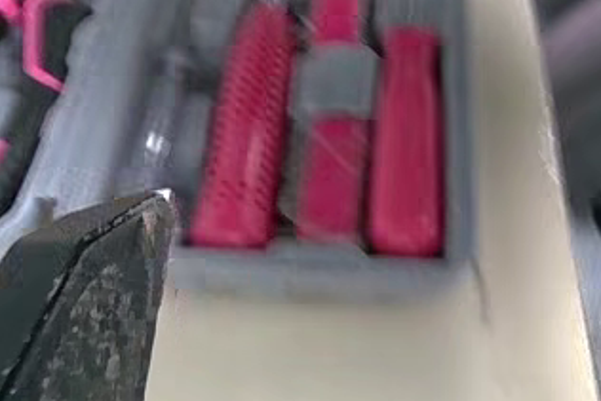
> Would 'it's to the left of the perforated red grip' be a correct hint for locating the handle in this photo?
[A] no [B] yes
A
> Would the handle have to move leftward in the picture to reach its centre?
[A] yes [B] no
A
